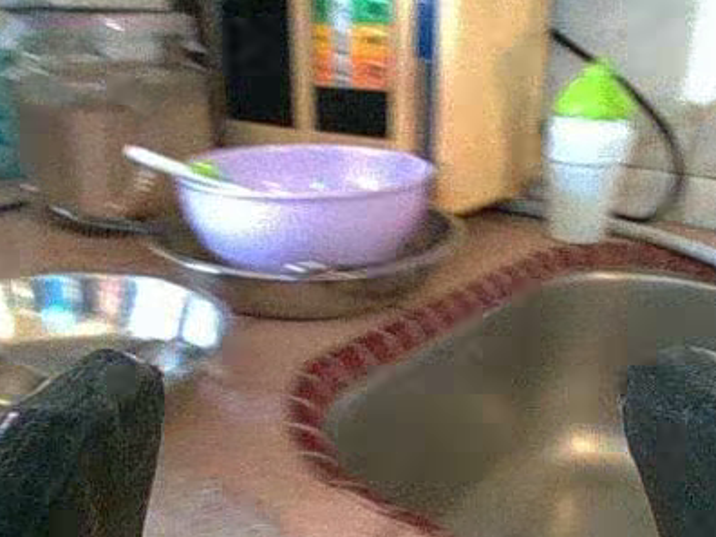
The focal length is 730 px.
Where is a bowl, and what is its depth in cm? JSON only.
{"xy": [320, 205], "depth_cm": 34.3}
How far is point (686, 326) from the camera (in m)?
0.45
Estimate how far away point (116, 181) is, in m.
0.48
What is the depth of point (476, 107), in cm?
45.8
